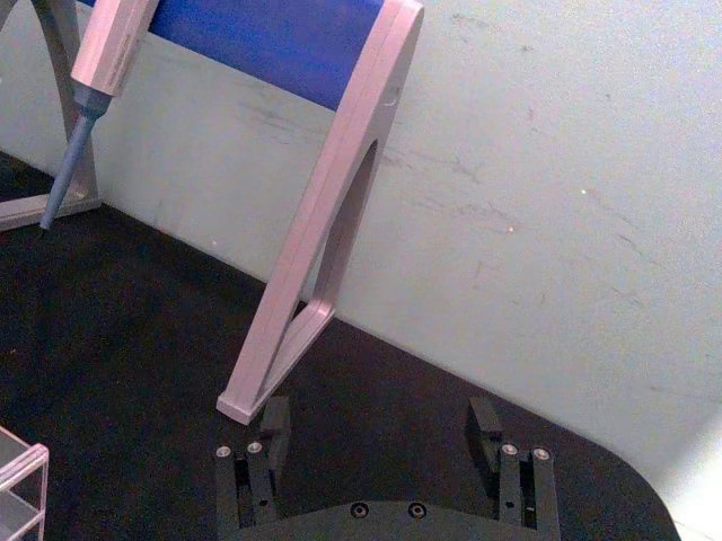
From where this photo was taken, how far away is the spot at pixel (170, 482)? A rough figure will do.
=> About 24cm.
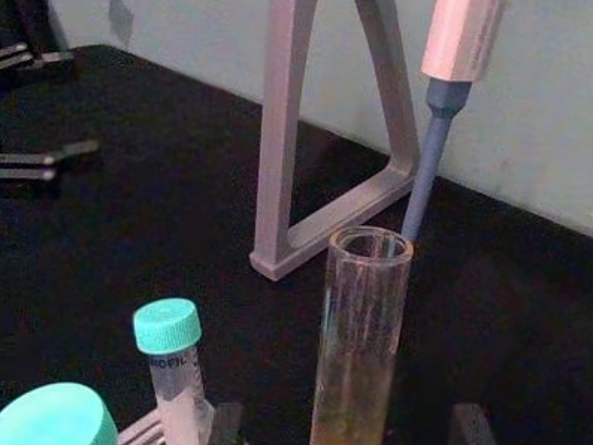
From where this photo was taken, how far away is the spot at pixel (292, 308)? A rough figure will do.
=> About 37cm.
